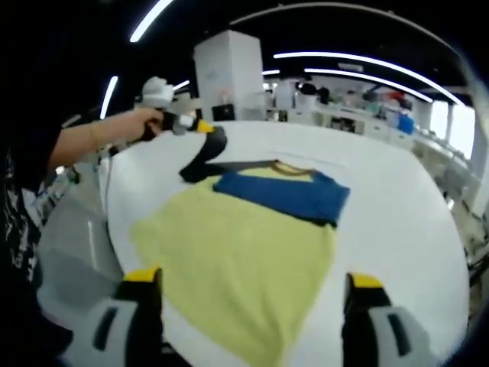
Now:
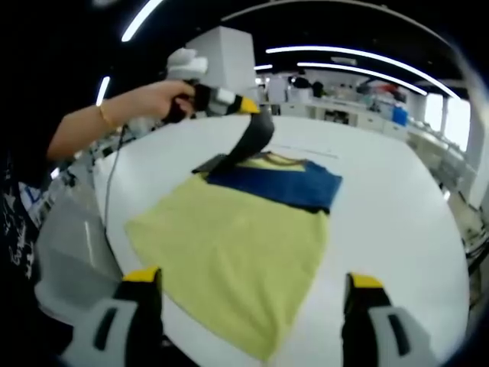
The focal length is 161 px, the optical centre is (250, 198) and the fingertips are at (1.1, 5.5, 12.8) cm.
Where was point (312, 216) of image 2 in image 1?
[318, 229]
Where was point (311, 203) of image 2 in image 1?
[318, 216]
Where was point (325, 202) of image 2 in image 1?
[332, 215]
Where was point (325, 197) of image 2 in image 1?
[332, 210]
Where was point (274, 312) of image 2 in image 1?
[279, 324]
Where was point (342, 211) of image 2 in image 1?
[349, 222]
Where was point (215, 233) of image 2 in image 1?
[220, 242]
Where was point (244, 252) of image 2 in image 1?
[249, 262]
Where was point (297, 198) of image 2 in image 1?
[304, 210]
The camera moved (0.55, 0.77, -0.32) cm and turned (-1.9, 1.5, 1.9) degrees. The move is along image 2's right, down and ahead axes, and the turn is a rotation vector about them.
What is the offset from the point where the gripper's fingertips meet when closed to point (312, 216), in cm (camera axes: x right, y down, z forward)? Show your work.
Match in image 1: (318, 229)
Lens distortion: small
Without the rotation = (318, 229) rotated by (1.9, -1.5, -1.9) degrees = (314, 221)
Shift in y = 221 - 216 = 5 px, too small to triangulate
Depth by eye ≈ 26.4 cm
Right of the camera ≈ 10.8 cm
Down from the camera ≈ 3.1 cm
Offset = (right, down, depth) - fingertips = (10.8, 3.1, 26.4) - (1.1, 5.5, 12.8) = (9.7, -2.4, 13.6) cm
Would the fingertips close on that exact spot? no
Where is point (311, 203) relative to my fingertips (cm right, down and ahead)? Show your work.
Match in image 1: (318, 216)
Lens distortion: small
Without the rotation = (318, 216) rotated by (1.9, -1.5, -1.9) degrees = (313, 208)
Shift in y = 208 - 203 = 5 px, too small to triangulate
Depth by eye ≈ 28.0 cm
Right of the camera ≈ 11.2 cm
Down from the camera ≈ 0.9 cm
Offset = (right, down, depth) - fingertips = (11.2, 0.9, 28.0) - (1.1, 5.5, 12.8) = (10.1, -4.6, 15.2) cm
Would the fingertips close on that exact spot? no
